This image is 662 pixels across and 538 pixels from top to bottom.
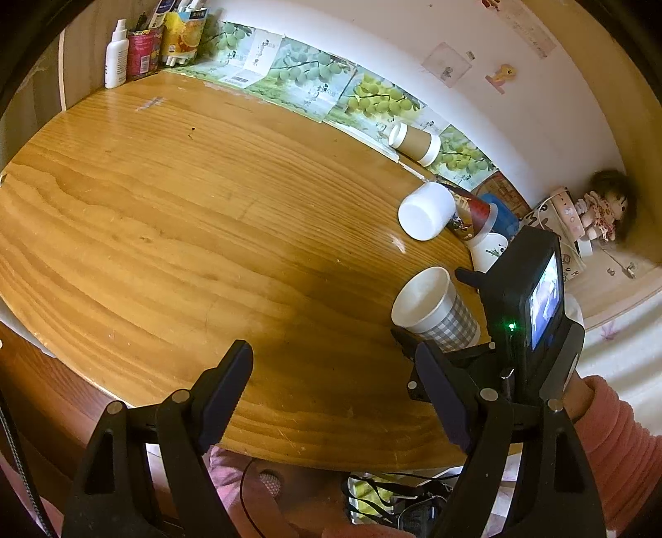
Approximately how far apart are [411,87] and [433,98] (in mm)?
46

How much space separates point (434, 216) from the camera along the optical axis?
288 mm

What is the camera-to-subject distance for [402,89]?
36.0cm

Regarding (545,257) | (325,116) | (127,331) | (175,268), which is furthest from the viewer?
(325,116)

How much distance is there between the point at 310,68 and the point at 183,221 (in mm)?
384

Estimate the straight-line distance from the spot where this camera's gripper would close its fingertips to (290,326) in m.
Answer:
0.08

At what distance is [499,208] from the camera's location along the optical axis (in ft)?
1.46

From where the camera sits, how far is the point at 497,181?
460 mm

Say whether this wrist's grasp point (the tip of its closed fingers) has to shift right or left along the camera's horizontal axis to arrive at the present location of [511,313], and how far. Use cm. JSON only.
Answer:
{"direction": "right", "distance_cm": 9.6}

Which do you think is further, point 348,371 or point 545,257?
point 348,371

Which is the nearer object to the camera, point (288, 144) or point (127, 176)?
point (127, 176)

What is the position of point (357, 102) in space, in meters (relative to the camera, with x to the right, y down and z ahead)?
(0.049, -0.335, 0.406)

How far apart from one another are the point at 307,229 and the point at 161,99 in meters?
0.31

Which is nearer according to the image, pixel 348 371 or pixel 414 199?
pixel 348 371

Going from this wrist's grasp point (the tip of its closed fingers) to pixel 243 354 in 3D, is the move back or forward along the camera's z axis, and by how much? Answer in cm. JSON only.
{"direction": "back", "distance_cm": 3.1}

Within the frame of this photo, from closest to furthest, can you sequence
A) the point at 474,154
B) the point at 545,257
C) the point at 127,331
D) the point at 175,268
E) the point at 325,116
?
the point at 545,257, the point at 127,331, the point at 175,268, the point at 325,116, the point at 474,154

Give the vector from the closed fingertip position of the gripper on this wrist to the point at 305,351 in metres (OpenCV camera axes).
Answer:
(-0.022, 0.026, 0.069)

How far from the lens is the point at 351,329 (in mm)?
227

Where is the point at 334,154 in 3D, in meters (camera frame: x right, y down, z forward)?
(0.003, -0.175, 0.334)

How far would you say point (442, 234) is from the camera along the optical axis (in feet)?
1.21

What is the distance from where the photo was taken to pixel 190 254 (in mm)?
188

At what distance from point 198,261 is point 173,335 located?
0.07 m

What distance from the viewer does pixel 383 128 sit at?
1.445 ft

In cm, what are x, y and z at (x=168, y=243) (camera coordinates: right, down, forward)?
(-13.9, -2.8, 18.2)

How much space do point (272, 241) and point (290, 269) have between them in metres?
0.03

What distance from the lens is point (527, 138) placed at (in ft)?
1.14

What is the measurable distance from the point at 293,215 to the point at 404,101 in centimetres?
34.4
